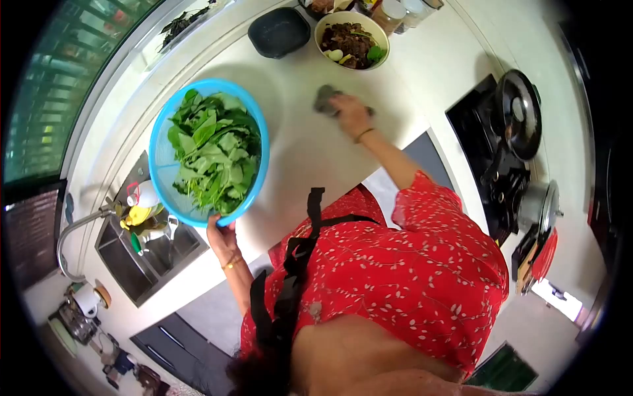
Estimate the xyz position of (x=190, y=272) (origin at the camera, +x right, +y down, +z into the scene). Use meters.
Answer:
(-0.441, 0.306, 0.571)

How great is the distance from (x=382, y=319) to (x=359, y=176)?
0.474 m

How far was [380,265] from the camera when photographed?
0.531 ft

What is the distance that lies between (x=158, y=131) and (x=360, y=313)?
21.93 inches

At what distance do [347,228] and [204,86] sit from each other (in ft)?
1.453

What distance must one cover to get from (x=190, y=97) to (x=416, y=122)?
2.112 ft

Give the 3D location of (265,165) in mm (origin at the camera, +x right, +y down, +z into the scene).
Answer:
(-97, -40, 392)

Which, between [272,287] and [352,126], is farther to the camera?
[352,126]

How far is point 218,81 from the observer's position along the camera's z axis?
382 mm

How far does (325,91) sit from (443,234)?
1.539 feet

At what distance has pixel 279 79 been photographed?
50.2 centimetres

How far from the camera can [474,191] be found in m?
0.583

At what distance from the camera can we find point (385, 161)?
0.417 meters

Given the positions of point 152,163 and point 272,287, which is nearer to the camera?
point 272,287

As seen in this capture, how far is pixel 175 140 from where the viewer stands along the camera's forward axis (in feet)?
1.348

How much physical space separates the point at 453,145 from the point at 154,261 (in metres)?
1.378

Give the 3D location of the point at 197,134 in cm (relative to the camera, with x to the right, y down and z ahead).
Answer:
(-26.7, -11.6, 39.4)

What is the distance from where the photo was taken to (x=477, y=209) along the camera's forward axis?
1.942ft

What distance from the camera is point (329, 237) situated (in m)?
0.244

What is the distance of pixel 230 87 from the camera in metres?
0.387
